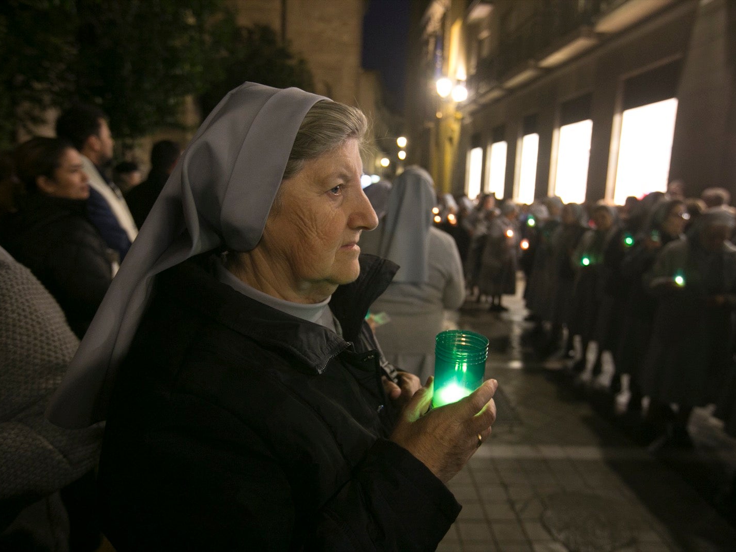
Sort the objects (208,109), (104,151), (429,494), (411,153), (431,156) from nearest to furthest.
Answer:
(429,494)
(104,151)
(208,109)
(431,156)
(411,153)

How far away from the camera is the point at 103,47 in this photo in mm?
6773

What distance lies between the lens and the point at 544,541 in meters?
3.21

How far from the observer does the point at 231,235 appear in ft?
4.02

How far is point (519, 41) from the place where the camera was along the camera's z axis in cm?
1732

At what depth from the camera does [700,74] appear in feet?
28.8

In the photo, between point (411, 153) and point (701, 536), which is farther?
point (411, 153)

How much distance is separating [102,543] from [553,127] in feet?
53.1

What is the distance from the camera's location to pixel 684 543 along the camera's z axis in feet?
10.4

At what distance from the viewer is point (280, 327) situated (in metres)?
1.14

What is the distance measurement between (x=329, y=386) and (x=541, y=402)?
4.68 metres

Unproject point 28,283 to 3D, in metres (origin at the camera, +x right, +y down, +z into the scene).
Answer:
(-0.99, 0.02, 1.51)

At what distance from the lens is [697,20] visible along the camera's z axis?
894 cm

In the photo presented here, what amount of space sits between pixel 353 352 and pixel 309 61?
38191 mm

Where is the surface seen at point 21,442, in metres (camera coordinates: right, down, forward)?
(-0.95, 0.46, 1.42)

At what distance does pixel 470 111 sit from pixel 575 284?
2059cm

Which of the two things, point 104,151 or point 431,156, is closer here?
point 104,151

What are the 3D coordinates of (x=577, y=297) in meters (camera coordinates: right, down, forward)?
(2.66, 0.27, 6.34)

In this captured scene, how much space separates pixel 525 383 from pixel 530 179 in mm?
12925

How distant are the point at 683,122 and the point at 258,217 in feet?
34.4

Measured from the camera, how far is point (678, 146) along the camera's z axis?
30.7ft

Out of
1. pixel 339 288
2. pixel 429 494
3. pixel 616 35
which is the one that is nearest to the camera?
pixel 429 494

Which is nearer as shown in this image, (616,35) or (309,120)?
(309,120)
